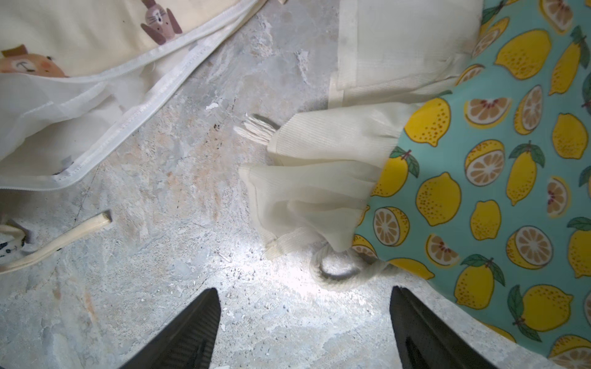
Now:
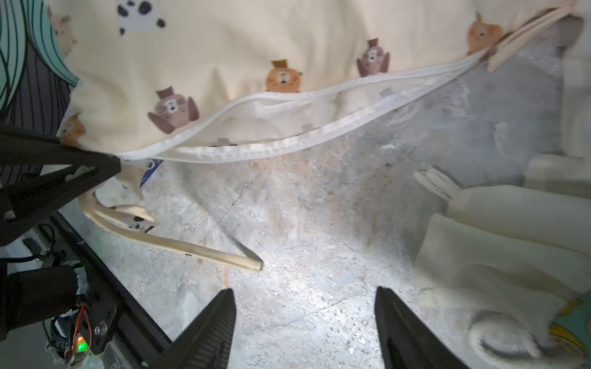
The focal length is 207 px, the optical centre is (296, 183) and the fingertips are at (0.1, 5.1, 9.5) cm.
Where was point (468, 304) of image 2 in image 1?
[306, 242]
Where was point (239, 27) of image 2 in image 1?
out of view
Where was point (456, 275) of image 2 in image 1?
[281, 219]
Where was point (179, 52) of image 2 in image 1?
out of view
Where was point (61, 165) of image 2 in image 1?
out of view
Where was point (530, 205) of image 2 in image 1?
[315, 127]
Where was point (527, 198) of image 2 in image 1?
[315, 121]
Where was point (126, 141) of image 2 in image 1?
out of view
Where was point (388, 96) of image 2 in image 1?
[193, 50]
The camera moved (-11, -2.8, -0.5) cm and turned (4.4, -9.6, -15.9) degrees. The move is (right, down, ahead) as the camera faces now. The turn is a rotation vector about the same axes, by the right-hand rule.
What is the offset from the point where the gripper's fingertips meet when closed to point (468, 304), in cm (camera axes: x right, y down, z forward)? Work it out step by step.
In image 1: (306, 242)
Lens distortion: small
Without the rotation = (306, 242) rotated by (-4.4, 9.6, 15.9) degrees = (322, 266)
Shift in x = 322 − 468 = -146 px
Pixels from centre = 322 − 296 = 26 px
Depth = (focal length × move right − pixels from centre × move ahead) ÷ shift = (207 × (-11) − 26 × (-0.5)) ÷ (-146) = (-2277 − (-13)) ÷ (-146) = -2264 ÷ (-146) = 15.5 cm
Right of the camera ≈ 12.9 cm
Down from the camera ≈ 8.5 cm
From the fingertips = (right, down, depth) − fingertips = (12.9, 8.5, 15.5) − (0.1, 5.1, 9.5) = (12.8, 3.4, 6.0) cm
Would closing now pinch that exact spot? no
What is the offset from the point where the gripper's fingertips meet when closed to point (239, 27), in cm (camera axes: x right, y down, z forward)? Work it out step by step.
In image 1: out of view, so can't triangulate
Estimated depth ≈ 14.9 cm
Right of the camera ≈ -4.1 cm
Down from the camera ≈ -10.5 cm
From the fingertips = (right, down, depth) − fingertips = (-4.1, -10.5, 14.9) − (0.1, 5.1, 9.5) = (-4.2, -15.6, 5.4) cm
Would closing now pinch that exact spot? no
